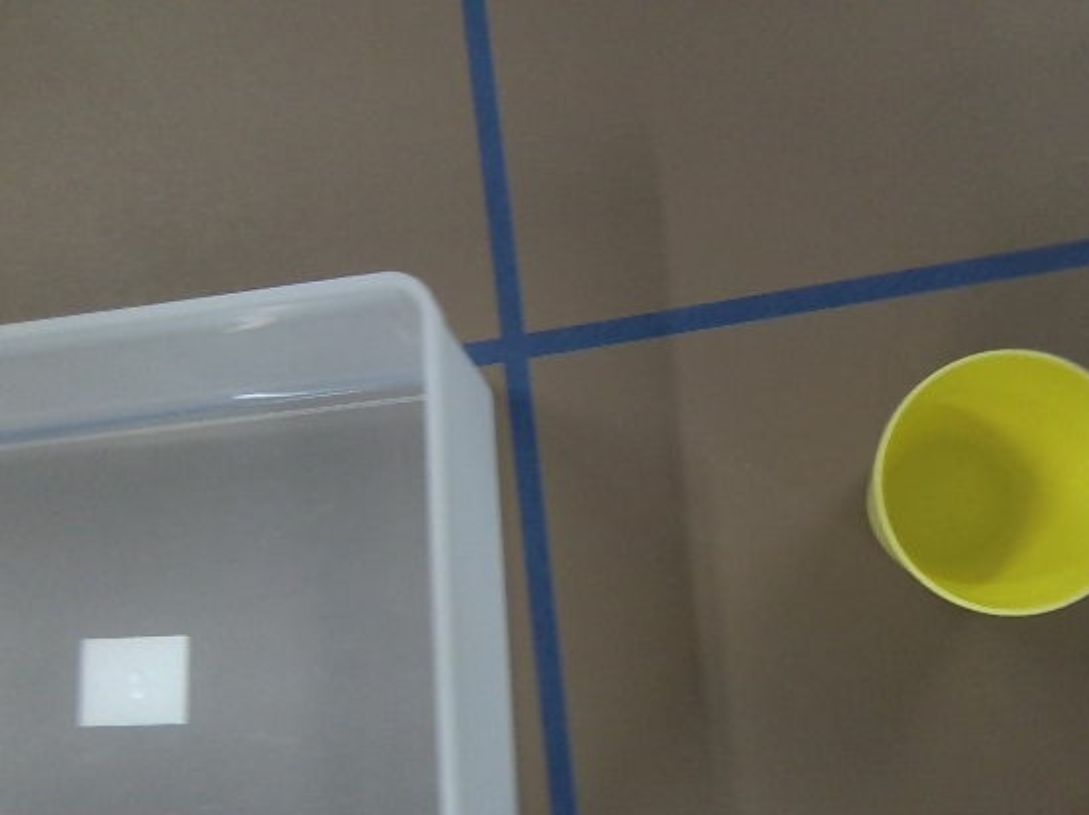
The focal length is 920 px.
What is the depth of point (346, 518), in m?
0.364
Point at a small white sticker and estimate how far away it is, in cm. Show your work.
Location: (133, 679)
Opposite edges: (132, 639), (132, 724)
Span in pixels = 724 - 639 = 85 px
True span: about 3.3 cm
Depth = focal length * true span / span in pixels = 920 * 3.3 / 85 = 35.7 cm
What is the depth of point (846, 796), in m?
0.339
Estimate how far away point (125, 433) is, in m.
0.375
